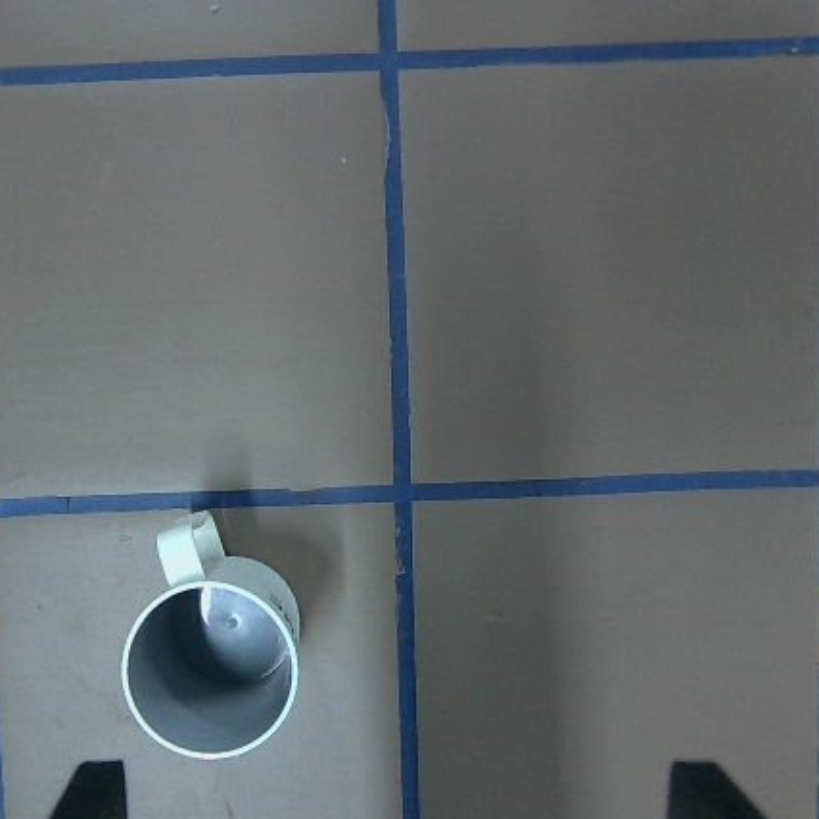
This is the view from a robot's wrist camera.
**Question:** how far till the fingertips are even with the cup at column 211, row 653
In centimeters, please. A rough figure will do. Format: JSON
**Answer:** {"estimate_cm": 34}

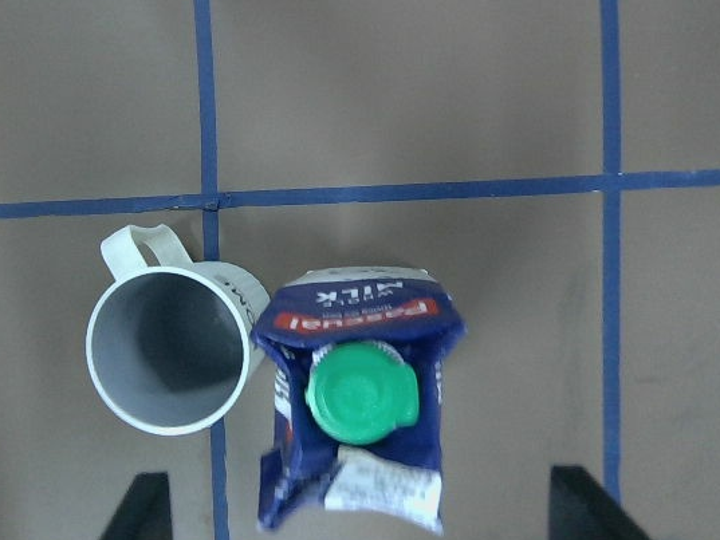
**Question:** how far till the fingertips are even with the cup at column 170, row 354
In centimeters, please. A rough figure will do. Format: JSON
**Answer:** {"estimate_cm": 22}

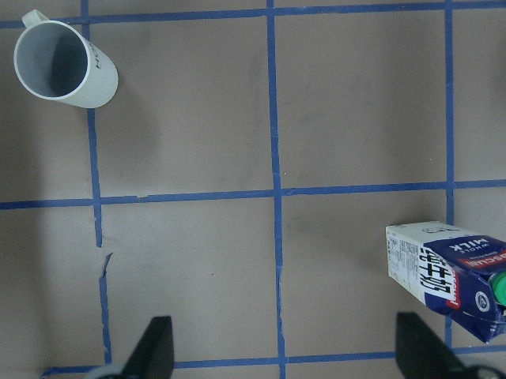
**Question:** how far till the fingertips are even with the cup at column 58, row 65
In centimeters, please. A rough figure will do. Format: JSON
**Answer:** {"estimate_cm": 32}

